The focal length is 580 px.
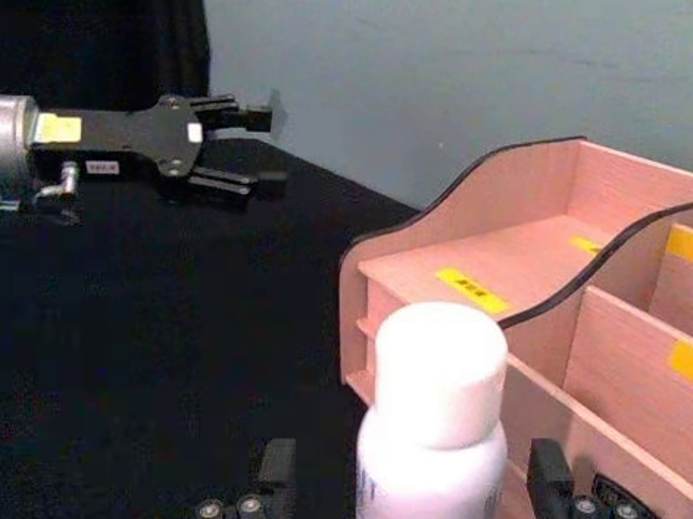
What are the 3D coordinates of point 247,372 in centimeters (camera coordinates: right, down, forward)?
(-6.3, 7.3, 37.8)

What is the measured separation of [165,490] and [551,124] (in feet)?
1.309

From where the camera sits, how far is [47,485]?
296 mm

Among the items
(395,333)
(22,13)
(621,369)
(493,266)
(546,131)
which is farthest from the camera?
(22,13)

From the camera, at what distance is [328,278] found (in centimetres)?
49.8

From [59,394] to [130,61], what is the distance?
70.7 centimetres

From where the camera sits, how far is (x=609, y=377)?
25.8 cm

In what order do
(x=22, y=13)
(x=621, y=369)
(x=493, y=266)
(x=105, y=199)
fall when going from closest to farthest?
(x=621, y=369) → (x=493, y=266) → (x=105, y=199) → (x=22, y=13)

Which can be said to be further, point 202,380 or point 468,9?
point 468,9

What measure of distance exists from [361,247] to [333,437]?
108 millimetres

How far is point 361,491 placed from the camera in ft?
0.551

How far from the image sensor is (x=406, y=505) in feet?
0.499

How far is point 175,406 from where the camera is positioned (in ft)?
1.143

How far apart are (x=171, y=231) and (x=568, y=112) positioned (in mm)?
383

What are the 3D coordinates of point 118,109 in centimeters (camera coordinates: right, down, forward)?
(-35.7, -23.6, 93.9)

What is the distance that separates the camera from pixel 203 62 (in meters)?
0.977

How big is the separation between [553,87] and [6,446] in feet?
1.496

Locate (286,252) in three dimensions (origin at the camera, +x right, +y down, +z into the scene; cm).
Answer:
(-5.5, -0.7, 54.4)

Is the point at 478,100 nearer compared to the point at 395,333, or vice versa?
the point at 395,333

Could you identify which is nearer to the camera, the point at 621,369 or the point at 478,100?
the point at 621,369

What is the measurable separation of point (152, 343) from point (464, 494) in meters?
0.308

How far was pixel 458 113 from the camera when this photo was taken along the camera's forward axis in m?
0.567

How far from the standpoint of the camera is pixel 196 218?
61.4 centimetres
